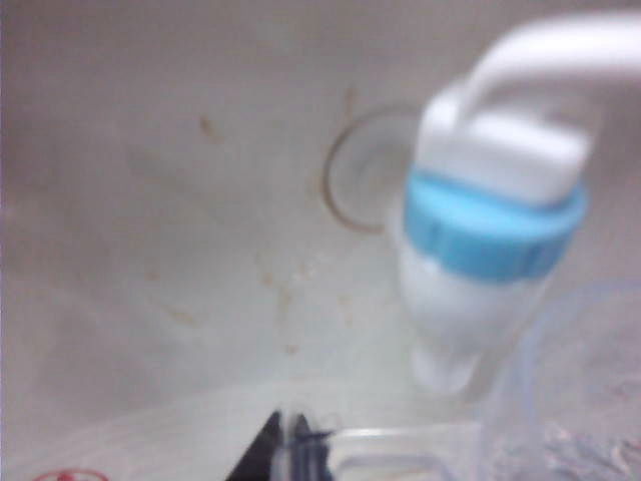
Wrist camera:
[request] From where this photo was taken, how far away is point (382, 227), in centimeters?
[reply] 12.5
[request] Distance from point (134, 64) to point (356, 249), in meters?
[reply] 0.070
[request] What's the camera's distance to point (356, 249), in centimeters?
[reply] 12.7
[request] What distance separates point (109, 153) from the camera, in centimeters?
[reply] 9.5
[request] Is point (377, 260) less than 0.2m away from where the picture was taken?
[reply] yes
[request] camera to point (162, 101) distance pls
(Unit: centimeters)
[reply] 9.2
